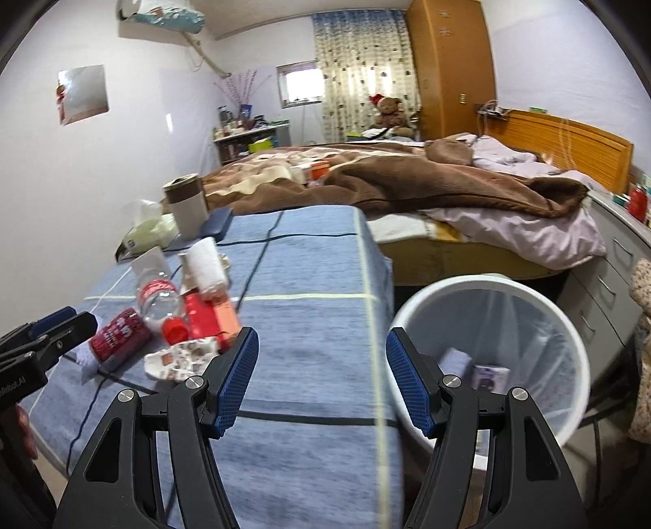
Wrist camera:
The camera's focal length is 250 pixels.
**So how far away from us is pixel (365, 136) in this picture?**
211.7 cm.

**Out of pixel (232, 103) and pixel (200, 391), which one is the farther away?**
Pixel (232, 103).

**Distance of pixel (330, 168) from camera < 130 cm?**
Yep.

